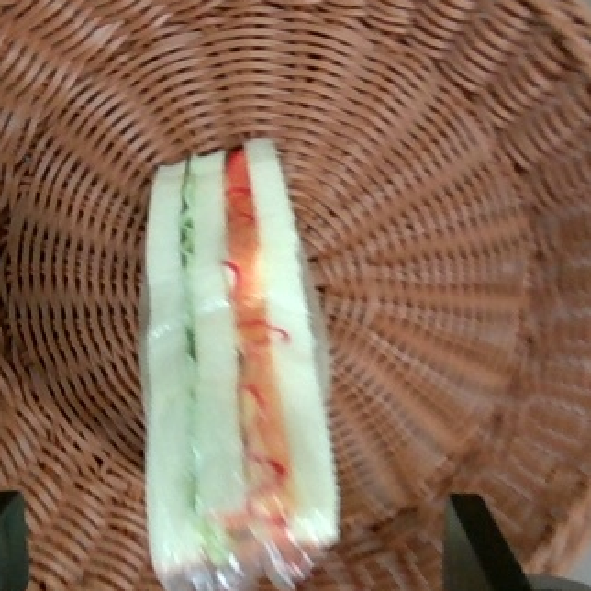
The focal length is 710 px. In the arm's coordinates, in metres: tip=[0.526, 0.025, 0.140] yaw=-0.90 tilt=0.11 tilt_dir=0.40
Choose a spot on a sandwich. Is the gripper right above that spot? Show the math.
Sandwich: pixel (241, 379)
Where the gripper would land: (243, 473)
Error right in the image ~ -0.002 m
Error up in the image ~ 0.020 m
Image right, in the arm's axes = (cos(yaw), sin(yaw)) = (cos(-0.90), sin(-0.90)) = (0.622, -0.783)
Image up, in the arm's axes = (-sin(yaw), cos(yaw)) = (0.783, 0.622)
Move = error right * image right + error up * image up = -0.002 * (0.622, -0.783) + 0.020 * (0.783, 0.622) = (0.014, 0.014) m
Goal = tip + move = (0.526, 0.025) + (0.014, 0.014) = (0.540, 0.039) m
Length of the move = sqrt(0.014**2 + 0.014**2) = 0.01980 m
Lined up (within 0.02 m)? 0.01980 < 0.02, so yes
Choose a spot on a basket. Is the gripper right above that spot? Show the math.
Basket: pixel (529, 158)
Where the gripper would land: (243, 473)
Error right in the image ~ 0.109 m
Error up in the image ~ 0.089 m
Image right, in the arm's axes = (cos(yaw), sin(yaw)) = (cos(-0.90), sin(-0.90)) = (0.622, -0.783)
Image up, in the arm's axes = (-sin(yaw), cos(yaw)) = (0.783, 0.622)
Move = error right * image right + error up * image up = 0.109 * (0.622, -0.783) + 0.089 * (0.783, 0.622) = (0.137, -0.030) m
Goal = tip + move = (0.526, 0.025) + (0.137, -0.030) = (0.663, -0.005) m
Length of the move = sqrt(0.137**2 + (-0.030)**2) = 0.140 m
Lined up (within 0.02 m)? 0.140 >= 0.02, so no
